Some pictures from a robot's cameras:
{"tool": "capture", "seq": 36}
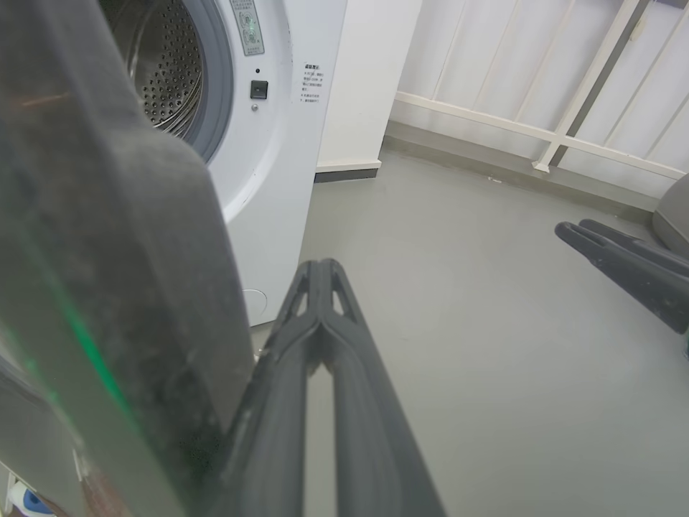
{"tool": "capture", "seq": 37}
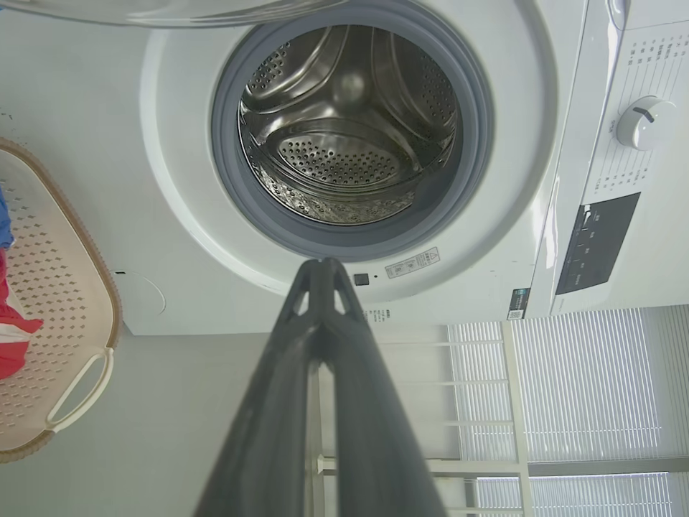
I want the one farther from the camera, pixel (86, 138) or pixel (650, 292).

Pixel (650, 292).

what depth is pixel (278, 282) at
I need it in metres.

0.57m.

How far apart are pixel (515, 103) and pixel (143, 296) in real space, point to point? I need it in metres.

0.63m.

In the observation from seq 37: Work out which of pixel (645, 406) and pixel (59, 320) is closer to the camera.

Pixel (59, 320).

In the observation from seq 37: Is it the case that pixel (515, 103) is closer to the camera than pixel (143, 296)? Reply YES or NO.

YES.

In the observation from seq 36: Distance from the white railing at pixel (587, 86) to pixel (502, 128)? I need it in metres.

0.37m.

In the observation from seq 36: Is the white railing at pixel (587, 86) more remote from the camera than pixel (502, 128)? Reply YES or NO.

NO.

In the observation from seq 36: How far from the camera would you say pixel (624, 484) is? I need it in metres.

0.66m.

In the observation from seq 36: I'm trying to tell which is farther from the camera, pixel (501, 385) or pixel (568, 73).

Pixel (568, 73).

